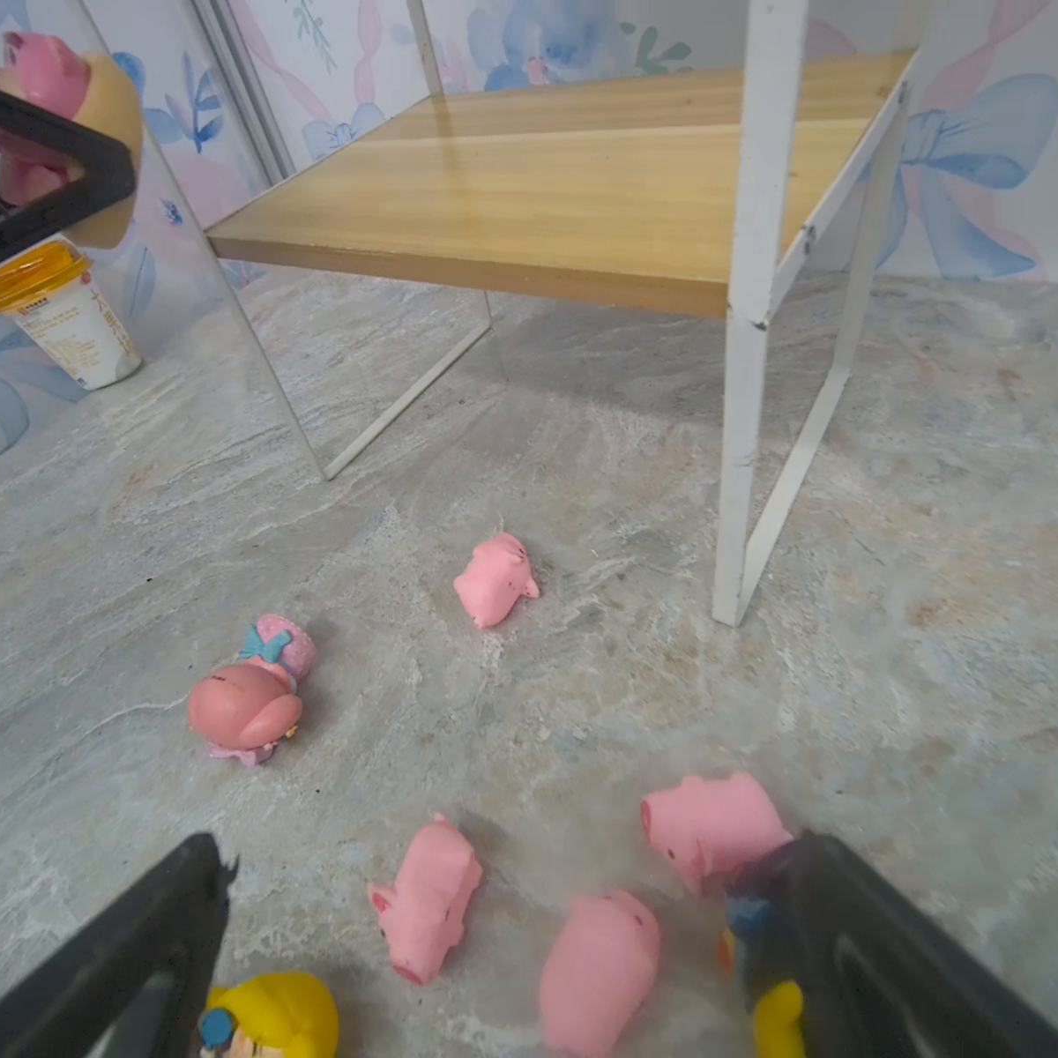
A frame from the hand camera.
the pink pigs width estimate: 3.8 cm
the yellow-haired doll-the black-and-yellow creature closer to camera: the black-and-yellow creature
